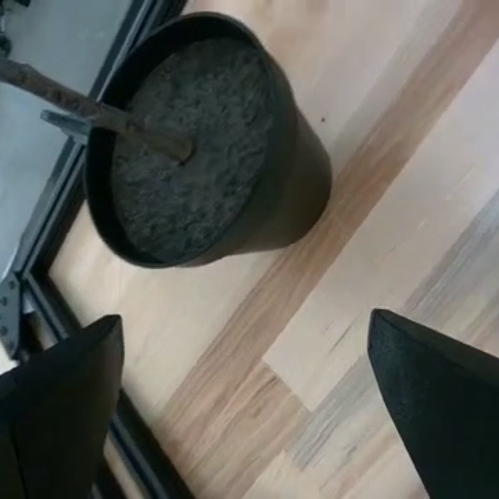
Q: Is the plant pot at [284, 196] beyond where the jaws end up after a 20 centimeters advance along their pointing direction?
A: No.
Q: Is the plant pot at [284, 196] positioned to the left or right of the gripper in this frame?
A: right
